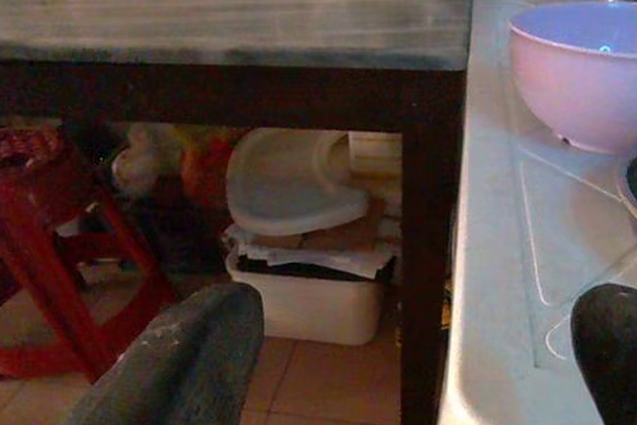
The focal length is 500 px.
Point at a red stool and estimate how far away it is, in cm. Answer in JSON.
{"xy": [46, 187], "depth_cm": 83.5}
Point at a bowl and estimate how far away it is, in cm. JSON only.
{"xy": [616, 75], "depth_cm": 23.9}
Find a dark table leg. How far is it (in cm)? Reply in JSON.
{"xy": [431, 98], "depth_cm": 47.9}
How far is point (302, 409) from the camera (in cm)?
96.8
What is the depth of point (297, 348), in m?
1.07
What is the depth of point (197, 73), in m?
0.49
